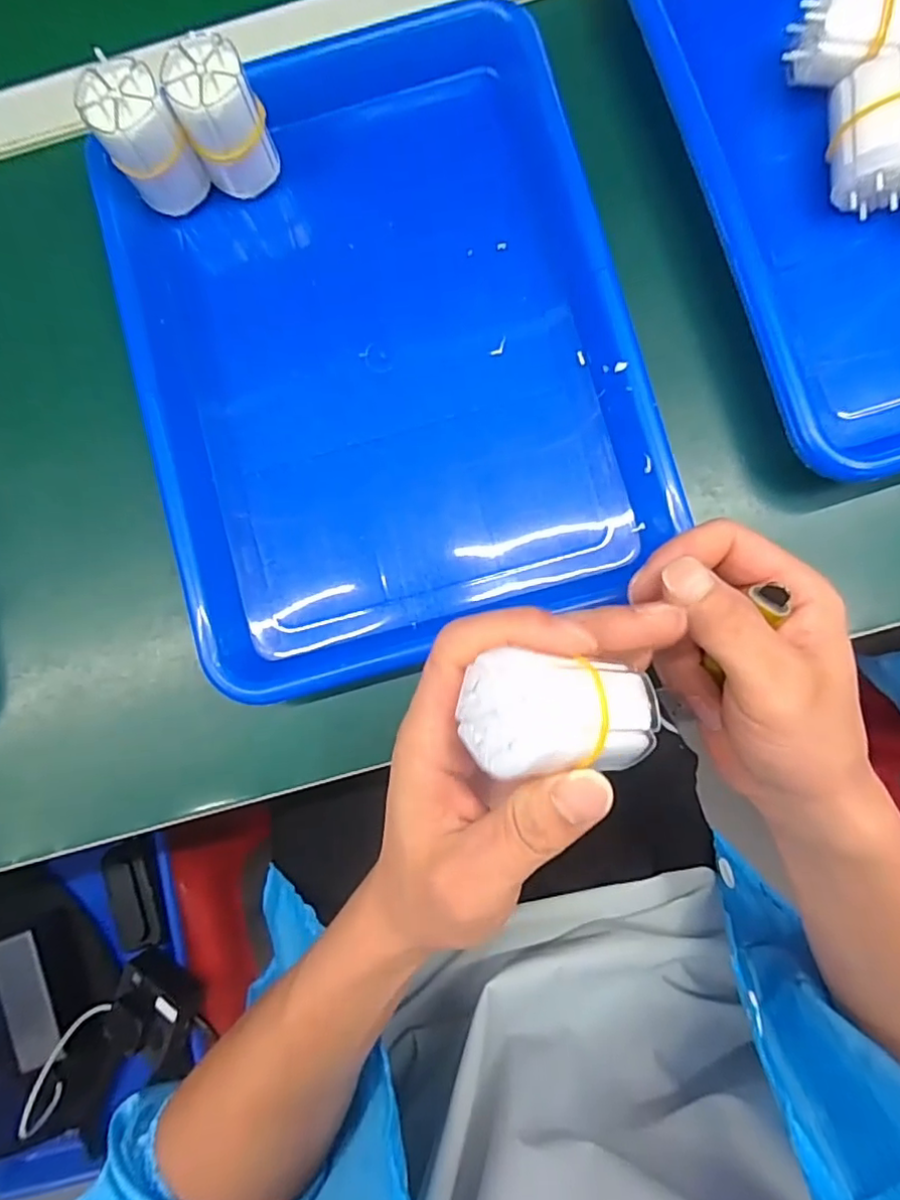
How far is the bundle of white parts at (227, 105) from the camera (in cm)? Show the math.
Endpoints: (181, 38), (259, 196)
True size ≈ 9.2 cm
Apparent size = √((259 - 181)² + (196 - 38)²) = 176 px
Focal length ≈ 600 px
Distance from the camera = focal length × true size / apparent size = 600 × 9.2 / 176 = 31.4 cm
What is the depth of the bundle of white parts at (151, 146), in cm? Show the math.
Endpoints: (100, 60), (184, 216)
True size ≈ 9.2 cm
Apparent size = √((184 - 100)² + (216 - 60)²) = 177 px
Distance from the camera = focal length × true size / apparent size = 600 × 9.2 / 177 = 31.2 cm
